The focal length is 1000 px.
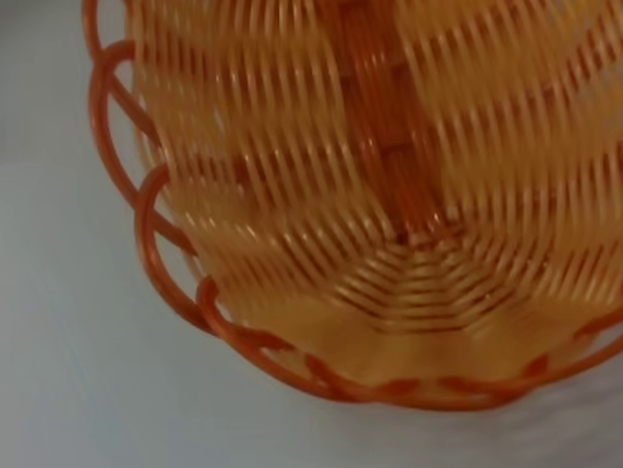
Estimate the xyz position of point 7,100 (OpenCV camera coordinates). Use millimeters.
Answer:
(-77, -34, 262)

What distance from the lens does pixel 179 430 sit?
0.728ft

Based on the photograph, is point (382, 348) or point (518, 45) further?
point (518, 45)

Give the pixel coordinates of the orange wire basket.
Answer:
(402, 138)

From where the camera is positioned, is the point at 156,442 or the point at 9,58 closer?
the point at 156,442

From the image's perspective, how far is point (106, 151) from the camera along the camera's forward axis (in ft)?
0.66

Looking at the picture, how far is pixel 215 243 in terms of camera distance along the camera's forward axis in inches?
8.24

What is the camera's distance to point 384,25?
0.25 m

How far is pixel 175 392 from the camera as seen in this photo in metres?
0.23

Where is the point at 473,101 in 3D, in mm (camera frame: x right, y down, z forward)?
(39, -31, 239)

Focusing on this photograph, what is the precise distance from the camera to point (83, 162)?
252mm

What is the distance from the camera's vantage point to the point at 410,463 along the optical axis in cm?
21.4

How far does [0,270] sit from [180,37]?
7.0cm

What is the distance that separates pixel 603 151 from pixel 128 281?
113mm

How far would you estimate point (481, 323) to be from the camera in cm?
21.3

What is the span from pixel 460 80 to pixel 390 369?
79 mm

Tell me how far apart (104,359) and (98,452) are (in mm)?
21
